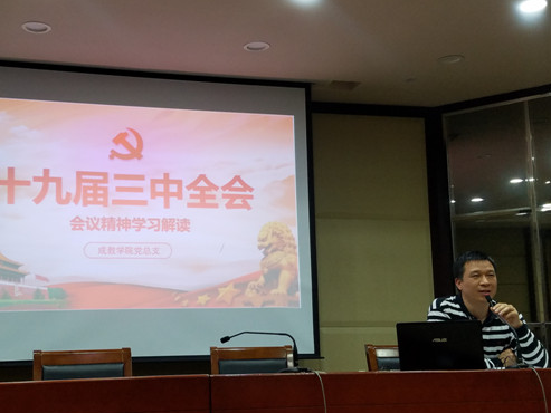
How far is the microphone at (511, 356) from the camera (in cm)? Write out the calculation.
Opposite edges: (489, 296), (506, 367)
Actual size across the line of sight ≈ 30.4 cm
Apparent size = √((506 − 489)² + (367 − 296)²) = 73 px
Focal length ≈ 500 px
Depth = focal length × actual size ÷ apparent size = 500 × 30.4 ÷ 73 = 208.2 cm
